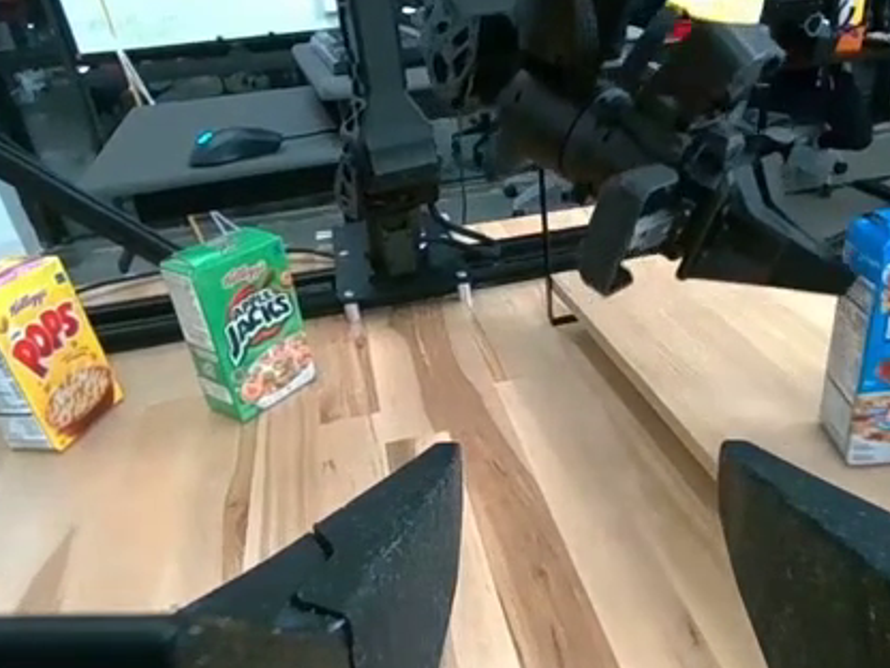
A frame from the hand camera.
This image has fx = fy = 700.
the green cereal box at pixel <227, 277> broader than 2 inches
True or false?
true
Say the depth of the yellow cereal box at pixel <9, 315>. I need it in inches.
17.9 inches.
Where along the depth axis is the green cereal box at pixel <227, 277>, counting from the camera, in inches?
17.9 inches.
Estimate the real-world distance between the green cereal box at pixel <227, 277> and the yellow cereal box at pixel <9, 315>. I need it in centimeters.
It comes to 14.7 centimeters.
